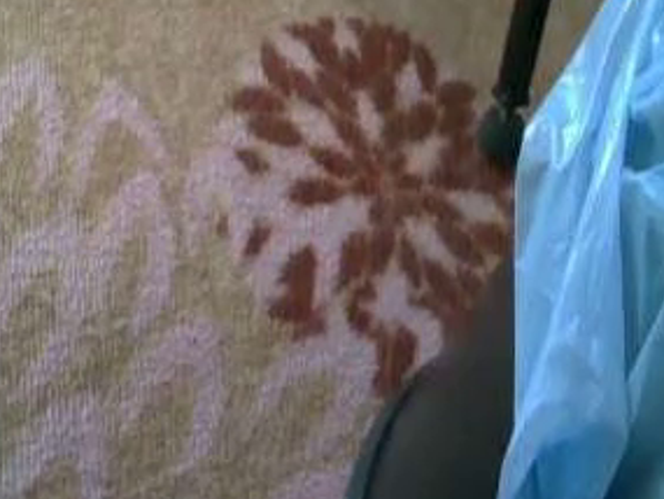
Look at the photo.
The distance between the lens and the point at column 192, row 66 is 47 centimetres.
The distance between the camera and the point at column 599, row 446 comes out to 19 centimetres.
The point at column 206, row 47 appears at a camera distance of 48 centimetres.
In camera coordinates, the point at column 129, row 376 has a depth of 37 centimetres.
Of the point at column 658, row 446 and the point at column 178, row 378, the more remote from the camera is the point at column 178, row 378.
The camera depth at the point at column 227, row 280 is 41 centimetres.
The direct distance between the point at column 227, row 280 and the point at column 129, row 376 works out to 7 centimetres.
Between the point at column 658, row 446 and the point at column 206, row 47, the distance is 36 centimetres.
